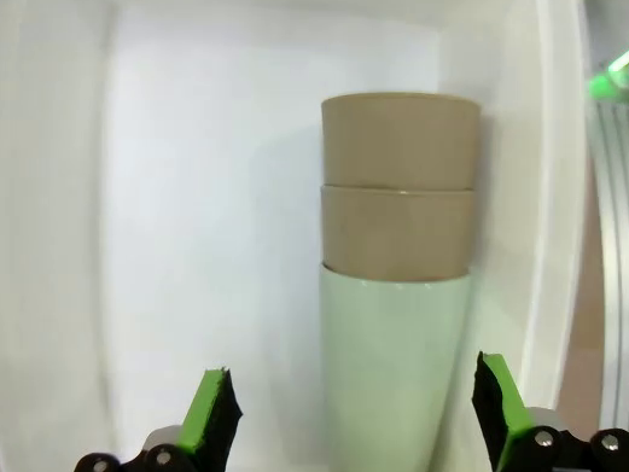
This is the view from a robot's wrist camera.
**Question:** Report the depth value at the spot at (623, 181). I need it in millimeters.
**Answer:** about 509 mm

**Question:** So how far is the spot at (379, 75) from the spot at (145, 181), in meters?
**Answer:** about 0.152 m

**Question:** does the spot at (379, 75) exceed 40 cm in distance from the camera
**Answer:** nope

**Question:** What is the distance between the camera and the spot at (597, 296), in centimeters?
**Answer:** about 34.5 cm

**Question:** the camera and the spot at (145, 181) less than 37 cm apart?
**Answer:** yep

